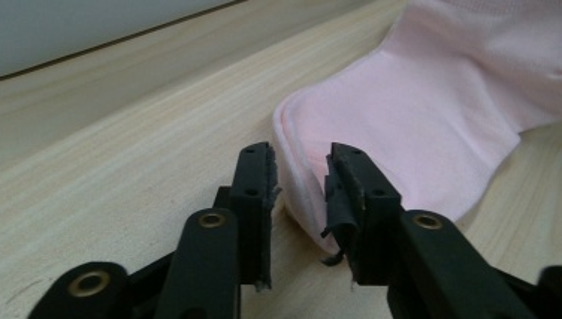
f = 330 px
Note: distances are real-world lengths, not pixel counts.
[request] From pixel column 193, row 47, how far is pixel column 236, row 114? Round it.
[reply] 5 centimetres.
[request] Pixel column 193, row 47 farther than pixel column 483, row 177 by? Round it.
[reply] 3 centimetres.
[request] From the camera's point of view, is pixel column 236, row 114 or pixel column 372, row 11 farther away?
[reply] Pixel column 372, row 11.
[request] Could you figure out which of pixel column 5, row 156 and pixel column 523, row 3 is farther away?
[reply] Pixel column 523, row 3.
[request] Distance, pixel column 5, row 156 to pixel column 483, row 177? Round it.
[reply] 19 centimetres.
